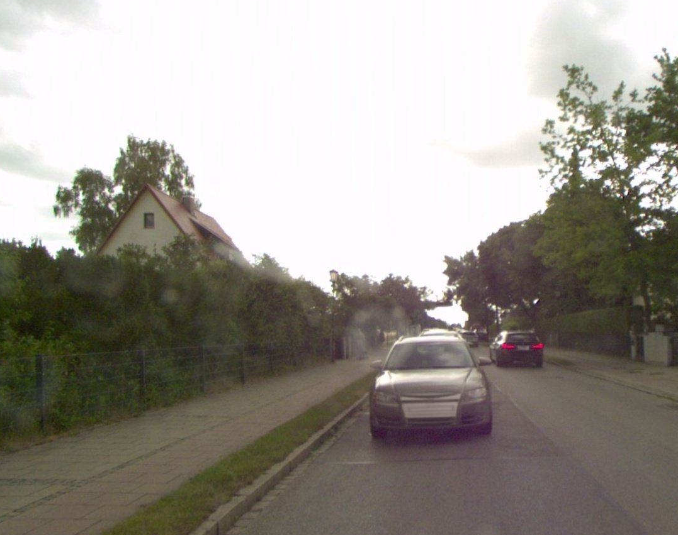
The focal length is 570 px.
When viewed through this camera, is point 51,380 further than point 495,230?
No

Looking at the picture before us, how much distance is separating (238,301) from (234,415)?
6827 millimetres

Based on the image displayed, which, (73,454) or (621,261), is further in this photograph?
(621,261)

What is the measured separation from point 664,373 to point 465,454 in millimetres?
13375

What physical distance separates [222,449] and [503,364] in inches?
603

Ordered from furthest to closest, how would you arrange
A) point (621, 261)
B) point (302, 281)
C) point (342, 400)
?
point (302, 281) > point (621, 261) > point (342, 400)

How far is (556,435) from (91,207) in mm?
46307

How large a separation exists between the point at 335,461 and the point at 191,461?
173 cm

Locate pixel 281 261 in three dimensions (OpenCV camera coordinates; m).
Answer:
(-1.82, -0.10, 21.13)

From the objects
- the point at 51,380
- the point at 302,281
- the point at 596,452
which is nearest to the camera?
the point at 596,452

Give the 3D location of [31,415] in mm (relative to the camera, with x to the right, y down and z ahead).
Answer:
(-3789, 1927, 7865)

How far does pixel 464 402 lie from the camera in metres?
7.15

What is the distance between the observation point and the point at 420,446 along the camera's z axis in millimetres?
7769

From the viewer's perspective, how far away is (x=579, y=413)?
33.1 feet

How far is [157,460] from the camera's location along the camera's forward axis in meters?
7.22

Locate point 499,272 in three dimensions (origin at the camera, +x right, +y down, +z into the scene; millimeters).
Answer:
(14916, 494, 50817)

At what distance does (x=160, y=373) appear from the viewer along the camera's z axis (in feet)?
36.7

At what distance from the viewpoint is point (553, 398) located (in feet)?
40.1

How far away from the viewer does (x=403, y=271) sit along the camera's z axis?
65008 mm

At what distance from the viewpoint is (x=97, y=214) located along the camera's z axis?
48560 mm

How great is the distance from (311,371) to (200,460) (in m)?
14.2

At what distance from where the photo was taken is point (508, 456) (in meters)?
6.80

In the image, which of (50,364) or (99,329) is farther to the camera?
(99,329)
